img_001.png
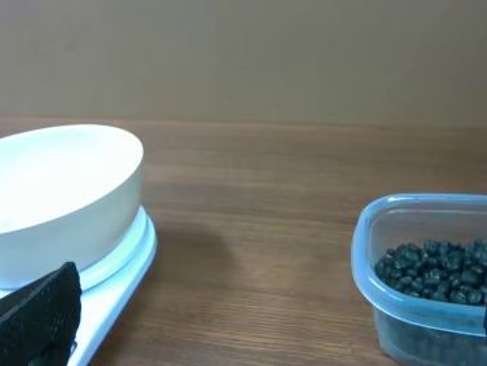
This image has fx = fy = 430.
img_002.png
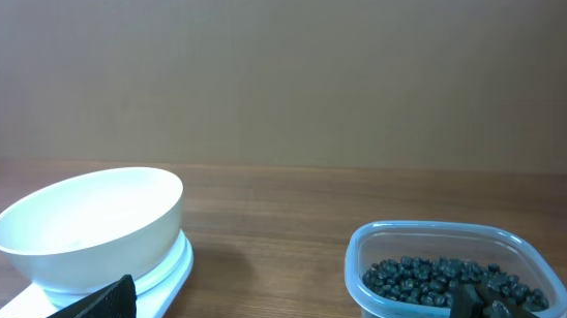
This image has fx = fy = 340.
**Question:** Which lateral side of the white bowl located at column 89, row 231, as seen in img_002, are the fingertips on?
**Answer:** Right.

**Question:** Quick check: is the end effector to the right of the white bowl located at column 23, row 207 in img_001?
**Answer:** Yes.

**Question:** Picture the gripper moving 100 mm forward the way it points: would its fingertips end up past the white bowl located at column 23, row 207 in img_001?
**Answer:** No.

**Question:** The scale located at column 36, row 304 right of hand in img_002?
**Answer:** No.

